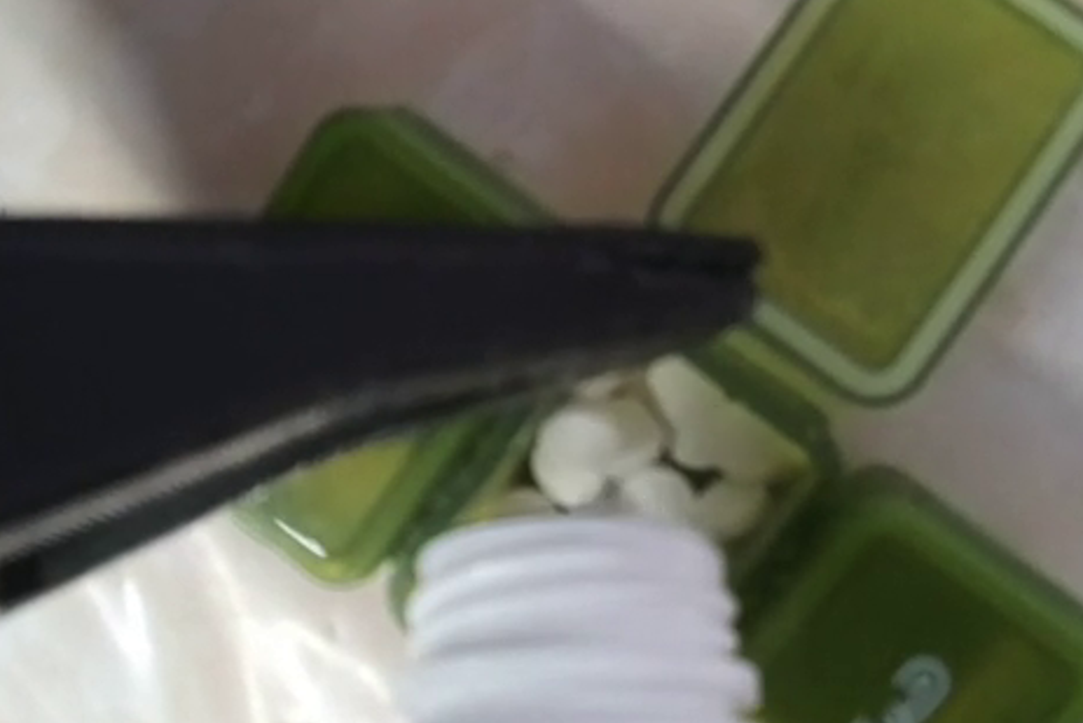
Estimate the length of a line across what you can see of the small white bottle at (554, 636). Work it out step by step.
Real span ≈ 2.5 cm
Edge pixels: (408, 636), (735, 636)
Span in pixels = 735 − 408 = 327 px
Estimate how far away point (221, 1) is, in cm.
13.8
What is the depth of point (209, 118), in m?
0.138
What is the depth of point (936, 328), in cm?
10.2
